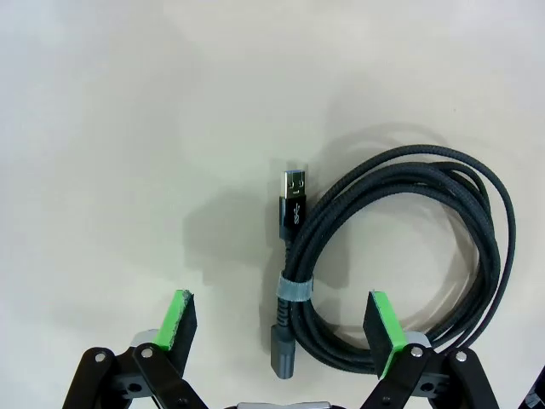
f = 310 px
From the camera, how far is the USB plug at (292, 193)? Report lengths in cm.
Its depth is about 14 cm.

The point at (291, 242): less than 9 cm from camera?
No.

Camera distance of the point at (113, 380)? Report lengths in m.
0.08 m or so.

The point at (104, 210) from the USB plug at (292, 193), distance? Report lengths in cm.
Close to 11 cm.

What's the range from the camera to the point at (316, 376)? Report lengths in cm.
18 cm or so.

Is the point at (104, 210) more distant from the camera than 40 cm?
No.

